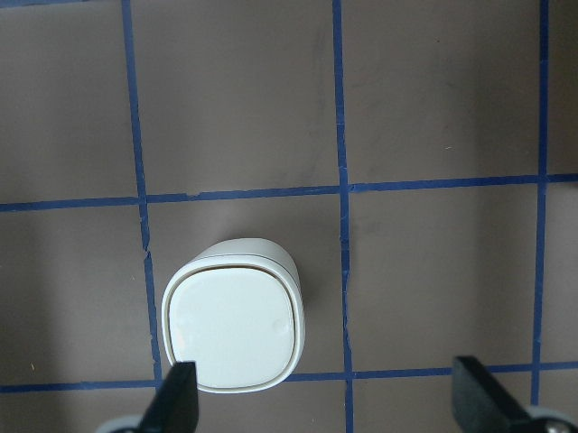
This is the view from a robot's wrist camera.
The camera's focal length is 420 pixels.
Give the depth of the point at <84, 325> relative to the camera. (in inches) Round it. 21 in.
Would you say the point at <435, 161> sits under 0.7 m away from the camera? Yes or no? Yes.
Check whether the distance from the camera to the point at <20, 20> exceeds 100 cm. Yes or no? No.
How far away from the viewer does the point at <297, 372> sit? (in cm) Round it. 53 cm.
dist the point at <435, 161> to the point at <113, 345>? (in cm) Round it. 46 cm.
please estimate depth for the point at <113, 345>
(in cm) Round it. 53 cm.
